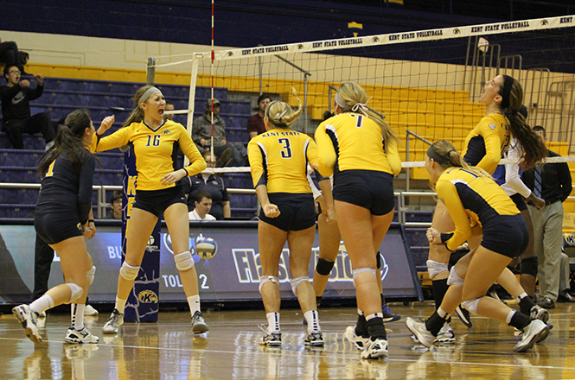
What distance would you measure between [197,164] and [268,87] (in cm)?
1618

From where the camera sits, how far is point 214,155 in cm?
2089

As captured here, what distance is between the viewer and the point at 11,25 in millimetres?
27687

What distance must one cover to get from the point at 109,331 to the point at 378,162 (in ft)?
10.8

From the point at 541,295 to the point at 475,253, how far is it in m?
8.18

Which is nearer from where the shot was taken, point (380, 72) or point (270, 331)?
point (270, 331)

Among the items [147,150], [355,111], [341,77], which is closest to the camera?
[355,111]

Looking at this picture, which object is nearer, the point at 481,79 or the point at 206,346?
the point at 206,346

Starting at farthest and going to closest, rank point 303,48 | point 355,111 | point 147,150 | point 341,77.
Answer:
point 341,77
point 303,48
point 147,150
point 355,111

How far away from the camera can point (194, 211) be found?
16437 mm

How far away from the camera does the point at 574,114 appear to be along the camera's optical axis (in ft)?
97.8

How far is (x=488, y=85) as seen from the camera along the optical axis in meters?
10.5

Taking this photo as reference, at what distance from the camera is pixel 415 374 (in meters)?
6.72

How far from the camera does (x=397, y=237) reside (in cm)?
1748

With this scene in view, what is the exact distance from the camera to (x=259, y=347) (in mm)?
8937

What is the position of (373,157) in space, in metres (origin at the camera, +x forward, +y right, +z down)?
(8.39, 0.55, -0.21)

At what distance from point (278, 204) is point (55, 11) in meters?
20.2

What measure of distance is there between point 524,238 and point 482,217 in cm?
30

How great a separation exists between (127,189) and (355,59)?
58.1 feet

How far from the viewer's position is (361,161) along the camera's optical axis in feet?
27.3

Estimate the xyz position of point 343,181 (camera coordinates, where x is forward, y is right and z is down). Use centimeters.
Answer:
(832, 35, -5)

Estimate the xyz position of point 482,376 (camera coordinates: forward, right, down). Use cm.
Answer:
(653, 96, 92)
